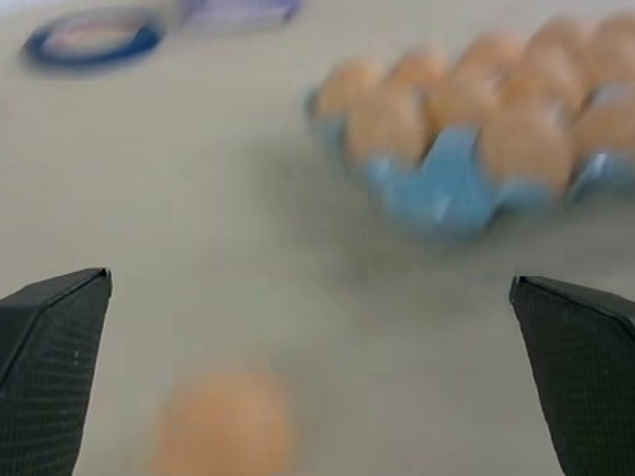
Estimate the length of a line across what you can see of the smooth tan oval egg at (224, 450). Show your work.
Actual span: about 4.3 cm
Endpoints: (154, 450), (293, 450)
Span in pixels = 293 - 154 = 139 px
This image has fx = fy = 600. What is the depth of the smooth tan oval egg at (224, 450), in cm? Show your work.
Distance = focal length * actual span / span in pixels = 600 * 4.3 / 139 = 18.6 cm
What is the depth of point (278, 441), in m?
0.186
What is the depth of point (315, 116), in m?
0.327
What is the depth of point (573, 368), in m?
0.083
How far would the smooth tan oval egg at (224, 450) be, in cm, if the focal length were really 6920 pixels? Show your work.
Distance = focal length * actual span / span in pixels = 6920 * 4.3 / 139 = 214.1 cm
